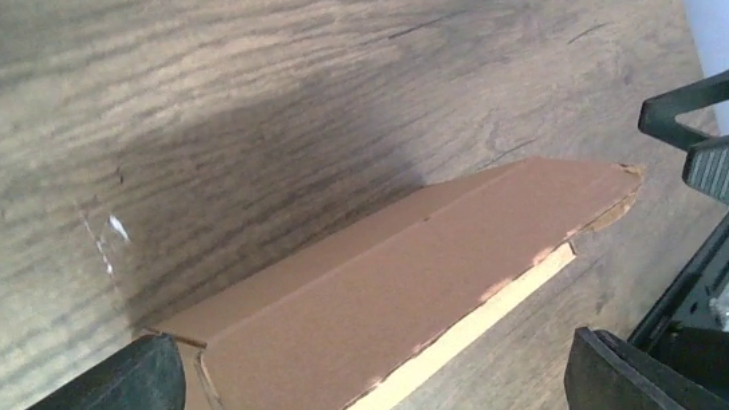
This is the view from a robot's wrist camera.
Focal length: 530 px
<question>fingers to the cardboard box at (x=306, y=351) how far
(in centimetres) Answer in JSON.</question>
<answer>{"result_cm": 5.7}</answer>
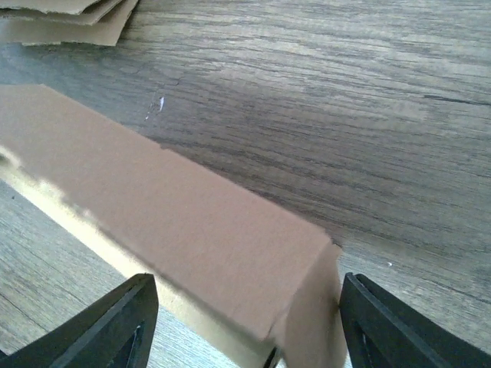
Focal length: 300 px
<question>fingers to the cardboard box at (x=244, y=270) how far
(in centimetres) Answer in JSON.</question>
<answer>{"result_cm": 0.9}</answer>
